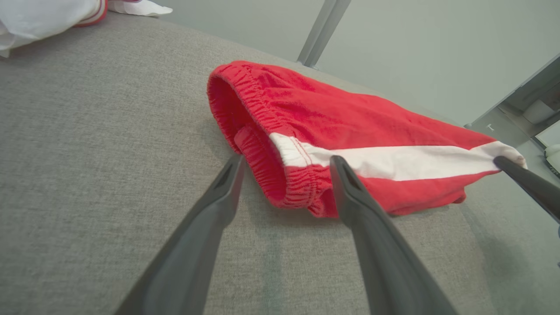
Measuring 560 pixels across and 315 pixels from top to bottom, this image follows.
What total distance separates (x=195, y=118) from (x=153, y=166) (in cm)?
5.7

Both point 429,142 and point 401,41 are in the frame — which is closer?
point 429,142

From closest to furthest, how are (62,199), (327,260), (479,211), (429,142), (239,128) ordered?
(62,199) → (327,260) → (239,128) → (429,142) → (479,211)

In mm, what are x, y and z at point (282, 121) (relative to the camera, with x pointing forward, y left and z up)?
(137, -2, 18)

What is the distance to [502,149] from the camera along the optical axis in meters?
0.230

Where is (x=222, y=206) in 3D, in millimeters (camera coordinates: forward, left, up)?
(77, 21, -20)

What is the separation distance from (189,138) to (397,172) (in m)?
0.168

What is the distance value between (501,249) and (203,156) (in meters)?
0.357

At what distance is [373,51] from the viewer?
2.355 feet

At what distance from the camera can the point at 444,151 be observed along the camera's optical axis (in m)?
0.207

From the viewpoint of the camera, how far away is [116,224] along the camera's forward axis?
0.115 m

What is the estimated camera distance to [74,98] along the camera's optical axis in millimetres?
152

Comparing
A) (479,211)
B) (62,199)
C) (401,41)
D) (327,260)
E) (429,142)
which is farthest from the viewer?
(401,41)

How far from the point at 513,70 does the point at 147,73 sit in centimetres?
132.0

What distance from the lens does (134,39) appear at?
22.6cm

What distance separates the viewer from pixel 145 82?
7.41 inches

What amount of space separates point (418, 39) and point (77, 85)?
88.2 cm

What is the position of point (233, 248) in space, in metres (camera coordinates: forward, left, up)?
(0.132, 0.029, -0.061)

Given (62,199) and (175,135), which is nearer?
(62,199)

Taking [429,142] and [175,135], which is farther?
[429,142]

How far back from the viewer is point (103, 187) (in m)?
0.124

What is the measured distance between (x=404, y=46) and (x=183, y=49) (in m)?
0.747

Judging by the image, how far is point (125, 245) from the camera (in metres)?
0.112
